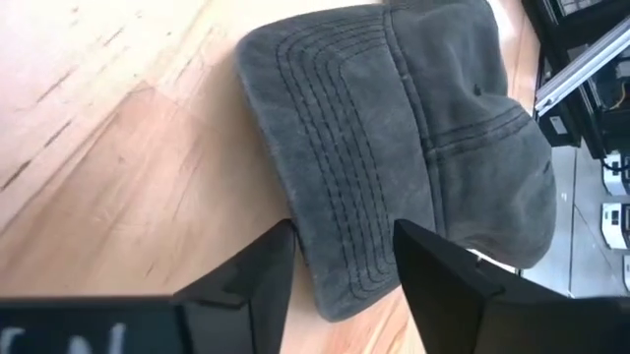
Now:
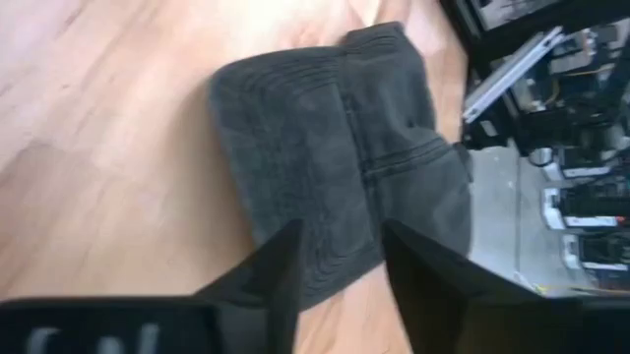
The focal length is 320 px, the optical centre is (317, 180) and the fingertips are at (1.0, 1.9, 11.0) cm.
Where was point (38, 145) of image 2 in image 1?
[145, 87]
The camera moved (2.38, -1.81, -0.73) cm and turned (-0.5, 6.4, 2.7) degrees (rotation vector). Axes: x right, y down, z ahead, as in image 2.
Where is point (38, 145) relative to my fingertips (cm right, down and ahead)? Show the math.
Match in image 1: (145, 87)
Lens distortion: small
With the camera's turn undone = (145, 87) rotated by (0.5, -6.4, -2.7) degrees = (91, 87)
Parallax in y = 87 - 145 = -58 px
Pixels from centre = 87 - 180 = -93 px
Depth = (focal length × move down - pixels from centre × move ahead) / parallax = (320 × (-1.81) - (-93) × (-0.73)) / (-58) = (-579.2 - 67.89) / (-58) = -647.09 / (-58) = 11.2 cm
Right of the camera ≈ -9.9 cm
Down from the camera ≈ -1.3 cm
From the fingertips = (right, down, depth) - fingertips = (-9.9, -1.3, 11.2) - (1.0, 1.9, 11.0) = (-10.9, -3.2, 0.2) cm
If I closed now, would that point be between the fingertips? no
